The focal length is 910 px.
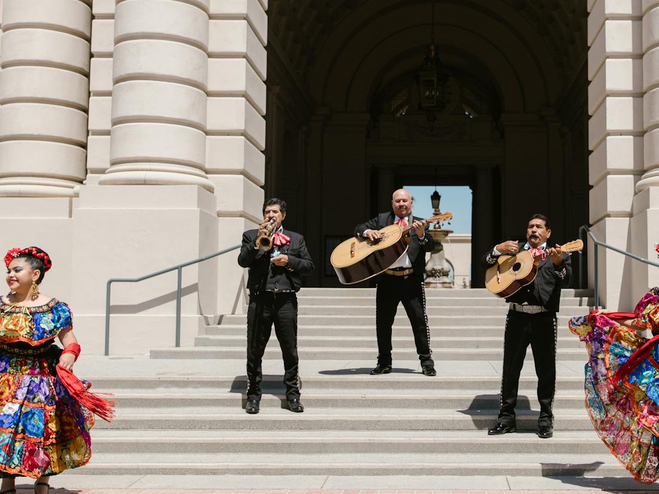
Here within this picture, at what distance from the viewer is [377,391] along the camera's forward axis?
8641 millimetres

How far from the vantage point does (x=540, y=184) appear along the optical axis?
2819cm

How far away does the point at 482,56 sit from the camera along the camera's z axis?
2848cm

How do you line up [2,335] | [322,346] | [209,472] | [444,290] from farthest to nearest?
[444,290] → [322,346] → [209,472] → [2,335]

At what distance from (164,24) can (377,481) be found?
7790 mm

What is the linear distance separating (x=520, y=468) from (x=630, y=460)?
3.35 feet

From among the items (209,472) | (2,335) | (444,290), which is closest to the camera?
(2,335)

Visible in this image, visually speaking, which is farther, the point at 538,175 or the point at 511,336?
the point at 538,175

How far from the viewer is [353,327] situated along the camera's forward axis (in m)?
12.0

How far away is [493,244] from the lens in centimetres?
2869

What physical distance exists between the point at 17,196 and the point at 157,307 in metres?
2.82

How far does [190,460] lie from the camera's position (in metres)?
7.35

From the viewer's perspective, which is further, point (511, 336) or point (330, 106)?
point (330, 106)

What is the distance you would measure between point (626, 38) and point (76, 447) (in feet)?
32.3

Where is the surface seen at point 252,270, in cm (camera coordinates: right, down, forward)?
(-70, 22, 836)

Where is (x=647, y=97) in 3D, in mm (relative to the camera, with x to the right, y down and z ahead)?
(4415, -2075, 12351)

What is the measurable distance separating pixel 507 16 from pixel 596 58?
15534 millimetres

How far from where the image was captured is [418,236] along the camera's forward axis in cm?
917

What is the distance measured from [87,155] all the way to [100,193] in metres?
1.60

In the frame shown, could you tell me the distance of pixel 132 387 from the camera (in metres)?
8.79

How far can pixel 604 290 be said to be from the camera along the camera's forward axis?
1254cm

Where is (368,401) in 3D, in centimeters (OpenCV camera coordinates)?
(36, 141, 834)

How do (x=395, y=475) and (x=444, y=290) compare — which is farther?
(x=444, y=290)
